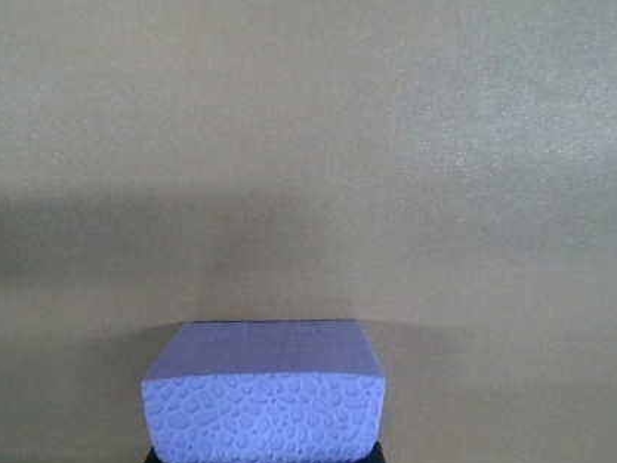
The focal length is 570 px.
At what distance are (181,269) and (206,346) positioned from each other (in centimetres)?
4.1

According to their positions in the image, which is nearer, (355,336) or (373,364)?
(373,364)

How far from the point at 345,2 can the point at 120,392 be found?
153 millimetres

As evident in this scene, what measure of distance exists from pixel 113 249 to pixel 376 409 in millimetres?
109

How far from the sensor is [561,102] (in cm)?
19.1

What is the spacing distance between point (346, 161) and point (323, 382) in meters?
0.08

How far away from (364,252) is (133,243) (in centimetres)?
7.9

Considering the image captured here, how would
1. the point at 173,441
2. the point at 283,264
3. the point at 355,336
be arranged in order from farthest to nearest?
the point at 283,264 > the point at 355,336 > the point at 173,441

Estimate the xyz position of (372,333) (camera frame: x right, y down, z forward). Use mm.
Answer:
(22, 36, 198)

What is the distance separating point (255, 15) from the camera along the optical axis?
0.19 m

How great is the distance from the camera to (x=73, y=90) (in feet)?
0.63

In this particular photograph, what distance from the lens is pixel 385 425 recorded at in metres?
0.20

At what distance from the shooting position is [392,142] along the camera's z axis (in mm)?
192

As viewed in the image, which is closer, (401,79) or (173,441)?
(173,441)

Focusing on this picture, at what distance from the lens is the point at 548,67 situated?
0.622 feet

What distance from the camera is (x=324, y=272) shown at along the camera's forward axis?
196 mm

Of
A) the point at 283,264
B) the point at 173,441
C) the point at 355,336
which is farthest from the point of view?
the point at 283,264

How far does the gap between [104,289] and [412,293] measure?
106mm

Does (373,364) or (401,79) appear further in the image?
(401,79)

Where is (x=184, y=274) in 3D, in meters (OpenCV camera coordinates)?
(-0.043, 0.015, 0.196)

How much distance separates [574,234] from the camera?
0.20 m

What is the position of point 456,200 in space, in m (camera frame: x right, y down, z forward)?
(0.050, -0.010, 0.194)

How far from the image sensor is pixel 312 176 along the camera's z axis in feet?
0.63
